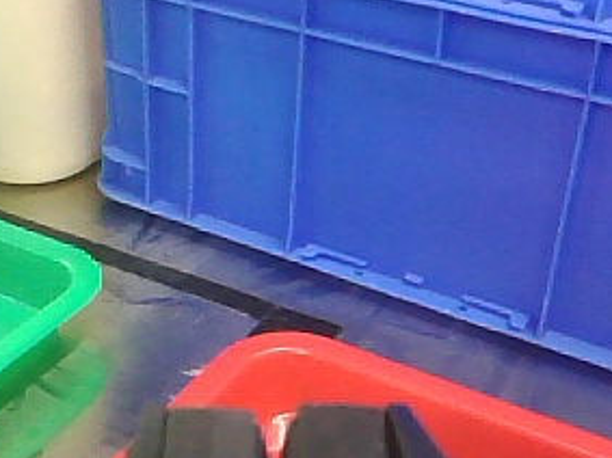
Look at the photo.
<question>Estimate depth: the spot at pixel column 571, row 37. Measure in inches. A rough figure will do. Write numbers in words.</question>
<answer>eighteen inches</answer>
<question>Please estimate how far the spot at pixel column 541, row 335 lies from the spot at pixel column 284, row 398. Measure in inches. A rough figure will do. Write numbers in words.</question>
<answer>five inches</answer>
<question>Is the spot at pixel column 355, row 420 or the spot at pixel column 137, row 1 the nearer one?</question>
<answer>the spot at pixel column 355, row 420</answer>
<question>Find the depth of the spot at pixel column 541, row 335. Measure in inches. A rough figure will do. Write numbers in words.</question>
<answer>twenty-one inches</answer>
